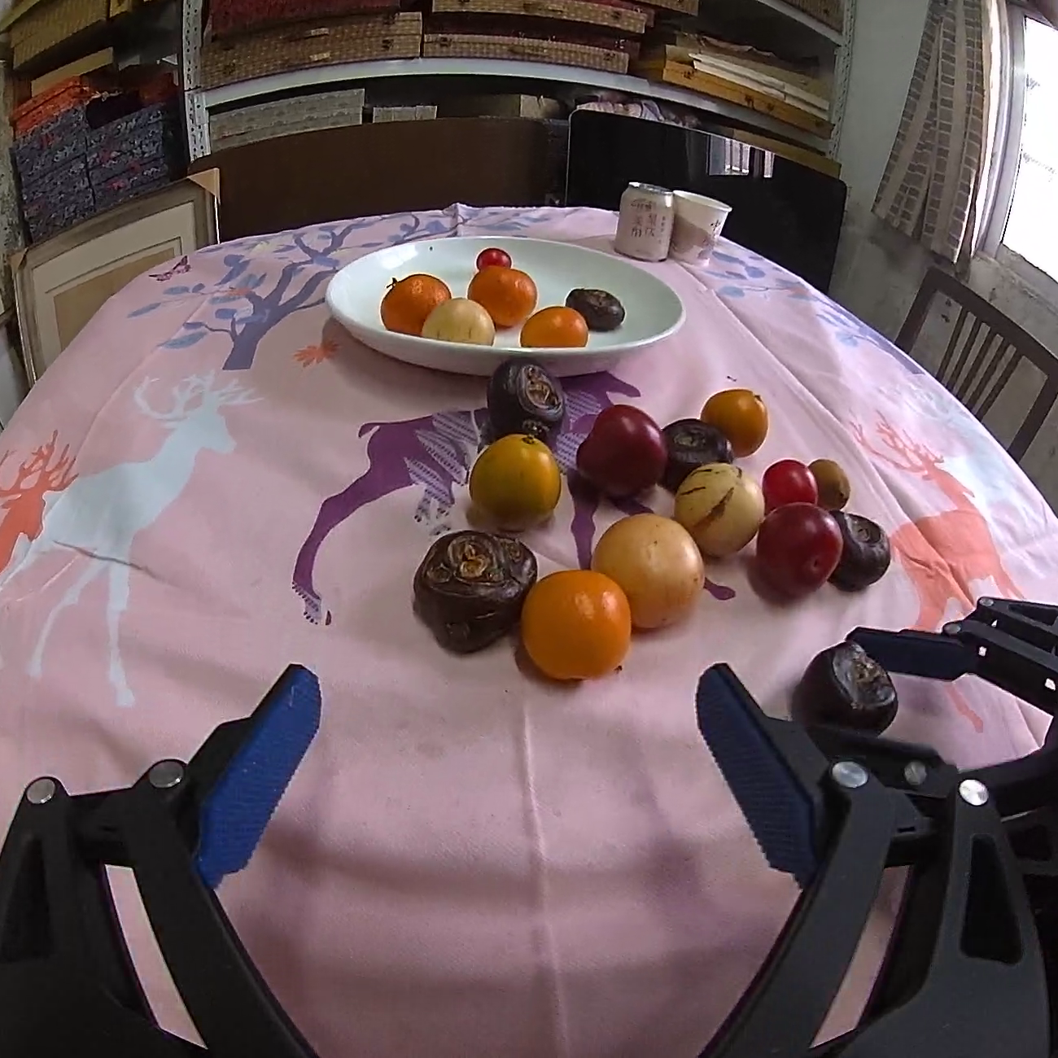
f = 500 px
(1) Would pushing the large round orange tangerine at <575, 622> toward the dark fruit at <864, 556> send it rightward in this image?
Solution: yes
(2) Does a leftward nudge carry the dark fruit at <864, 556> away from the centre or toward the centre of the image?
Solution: toward the centre
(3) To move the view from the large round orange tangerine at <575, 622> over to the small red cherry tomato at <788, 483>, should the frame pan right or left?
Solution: right
